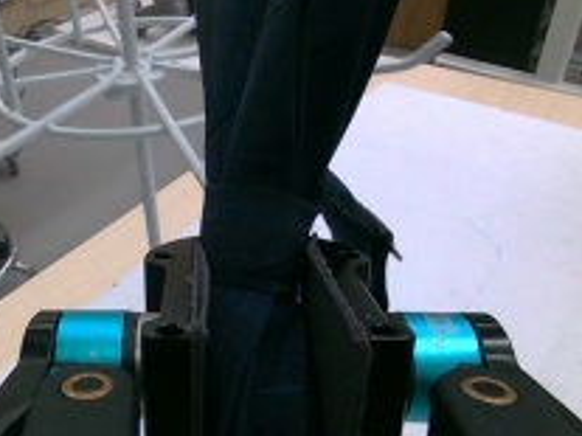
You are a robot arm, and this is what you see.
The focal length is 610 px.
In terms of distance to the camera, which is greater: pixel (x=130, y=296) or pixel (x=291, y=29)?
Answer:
I'd go with pixel (x=130, y=296).
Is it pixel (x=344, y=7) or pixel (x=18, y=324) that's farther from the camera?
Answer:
Probably pixel (x=18, y=324).
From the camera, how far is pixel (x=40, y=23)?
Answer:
That's 261.3 cm.
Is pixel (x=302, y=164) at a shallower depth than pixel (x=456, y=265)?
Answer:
yep
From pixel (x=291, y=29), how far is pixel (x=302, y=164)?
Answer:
About 1.8 cm.
